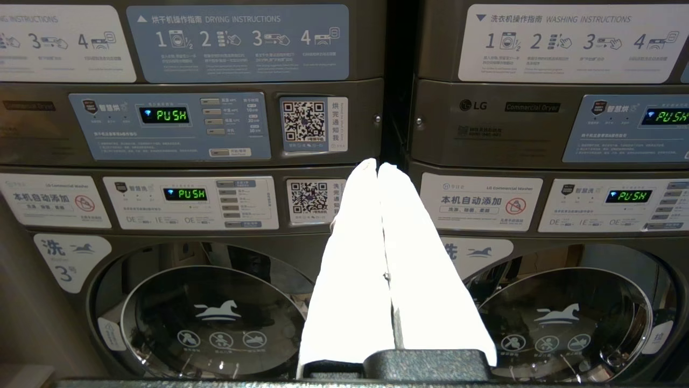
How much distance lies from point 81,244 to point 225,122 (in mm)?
414

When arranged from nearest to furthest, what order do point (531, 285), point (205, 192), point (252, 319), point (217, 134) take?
point (217, 134)
point (205, 192)
point (531, 285)
point (252, 319)

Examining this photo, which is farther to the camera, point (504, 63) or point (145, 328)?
point (145, 328)

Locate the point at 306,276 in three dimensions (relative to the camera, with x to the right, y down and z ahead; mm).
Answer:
(-76, 153, 702)

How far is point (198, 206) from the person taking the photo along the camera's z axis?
60.6 cm

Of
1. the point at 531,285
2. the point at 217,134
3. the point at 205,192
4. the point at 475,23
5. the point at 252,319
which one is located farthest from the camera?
the point at 252,319

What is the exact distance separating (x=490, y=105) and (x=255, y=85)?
0.34 metres

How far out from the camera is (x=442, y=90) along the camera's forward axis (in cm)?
50.9

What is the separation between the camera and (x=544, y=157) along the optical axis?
1.777ft

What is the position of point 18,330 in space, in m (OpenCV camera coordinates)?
(-0.780, 0.313, 0.844)

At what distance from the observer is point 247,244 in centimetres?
65.2

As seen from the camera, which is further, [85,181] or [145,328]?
[145,328]

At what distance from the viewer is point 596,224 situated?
1.970 feet

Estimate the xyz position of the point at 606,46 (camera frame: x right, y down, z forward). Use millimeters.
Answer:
(344, -201, 458)

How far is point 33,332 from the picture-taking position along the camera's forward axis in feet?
2.77

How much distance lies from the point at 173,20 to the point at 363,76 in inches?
10.30

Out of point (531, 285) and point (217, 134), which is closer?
point (217, 134)

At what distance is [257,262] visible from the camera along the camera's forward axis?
0.69m

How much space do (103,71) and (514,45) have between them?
22.30 inches

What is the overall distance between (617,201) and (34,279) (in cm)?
114.1

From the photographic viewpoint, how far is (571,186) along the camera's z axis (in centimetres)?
56.4

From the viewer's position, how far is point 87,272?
0.72 m

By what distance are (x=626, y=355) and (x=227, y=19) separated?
1.05 meters
